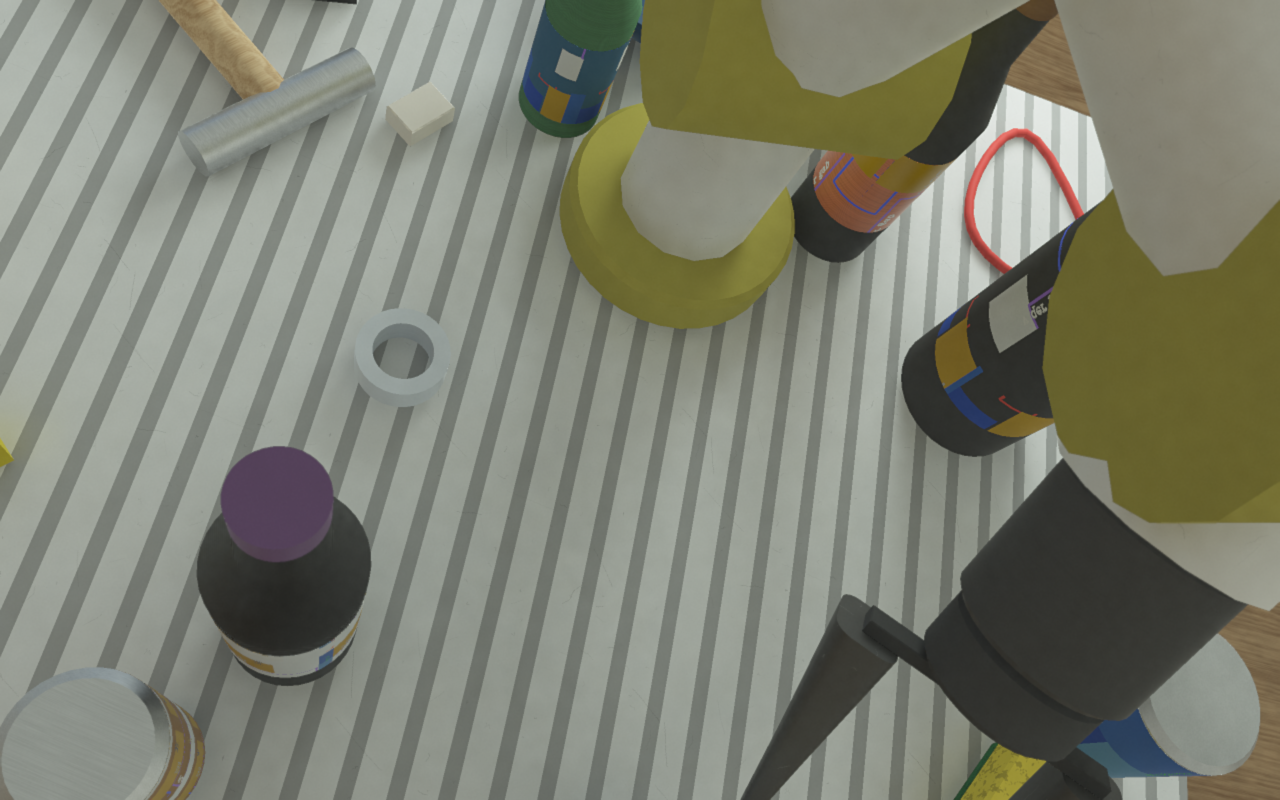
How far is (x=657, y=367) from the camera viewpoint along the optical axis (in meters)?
0.60

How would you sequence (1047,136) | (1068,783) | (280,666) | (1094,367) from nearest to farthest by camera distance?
(1094,367), (1068,783), (280,666), (1047,136)

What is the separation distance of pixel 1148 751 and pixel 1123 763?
26mm

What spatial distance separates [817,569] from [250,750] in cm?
31.0

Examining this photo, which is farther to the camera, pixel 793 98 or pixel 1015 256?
pixel 1015 256

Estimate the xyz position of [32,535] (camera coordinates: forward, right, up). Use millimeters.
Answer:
(472, -283, -63)

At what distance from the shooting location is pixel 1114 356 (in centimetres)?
31.2

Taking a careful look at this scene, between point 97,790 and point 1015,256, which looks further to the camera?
point 1015,256

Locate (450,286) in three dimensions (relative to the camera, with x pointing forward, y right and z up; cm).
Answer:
(57.8, -10.8, 6.5)

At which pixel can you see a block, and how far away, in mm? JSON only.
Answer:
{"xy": [419, 113], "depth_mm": 595}

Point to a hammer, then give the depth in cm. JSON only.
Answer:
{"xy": [259, 89], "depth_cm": 56.0}

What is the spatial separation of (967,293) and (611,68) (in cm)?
28.5

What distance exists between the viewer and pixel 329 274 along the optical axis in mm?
560

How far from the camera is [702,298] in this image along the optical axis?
0.58m

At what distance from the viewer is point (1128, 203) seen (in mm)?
298

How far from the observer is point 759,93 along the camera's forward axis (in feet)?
1.42

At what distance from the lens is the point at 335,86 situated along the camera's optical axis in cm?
57.5

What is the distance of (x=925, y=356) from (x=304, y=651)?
1.328 ft

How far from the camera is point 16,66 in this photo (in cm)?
55.0
